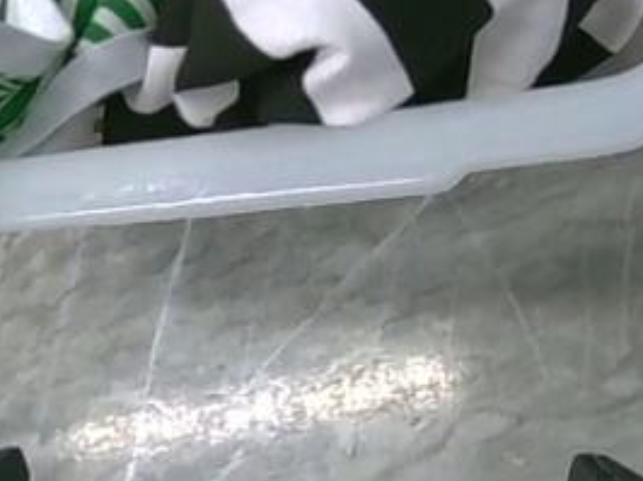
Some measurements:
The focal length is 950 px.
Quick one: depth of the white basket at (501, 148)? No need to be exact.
around 18 cm
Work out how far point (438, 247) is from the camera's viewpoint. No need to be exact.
around 29 cm
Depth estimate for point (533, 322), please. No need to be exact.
around 27 cm
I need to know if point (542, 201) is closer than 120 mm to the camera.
no
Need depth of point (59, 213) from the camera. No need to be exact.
around 21 cm
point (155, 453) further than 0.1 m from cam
yes
